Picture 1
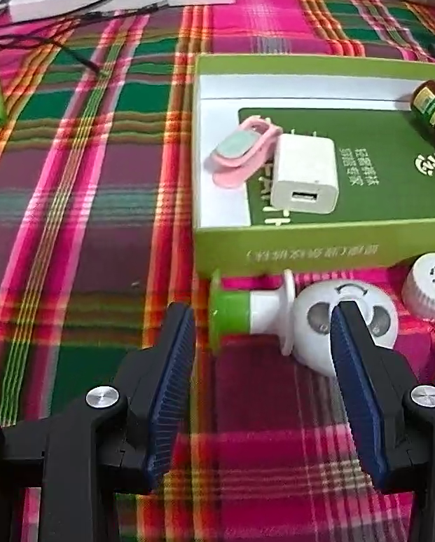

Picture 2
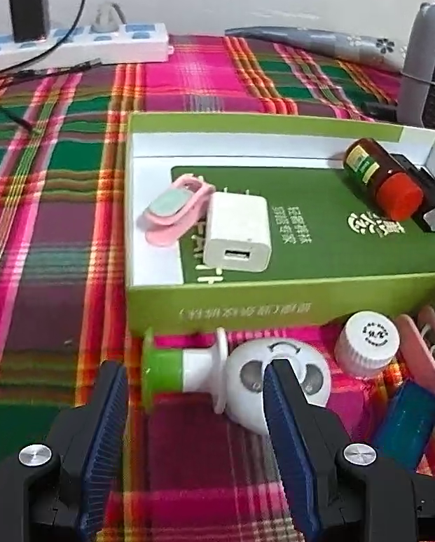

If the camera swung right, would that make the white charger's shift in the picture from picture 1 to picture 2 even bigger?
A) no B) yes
B

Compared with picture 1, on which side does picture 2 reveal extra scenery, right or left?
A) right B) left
A

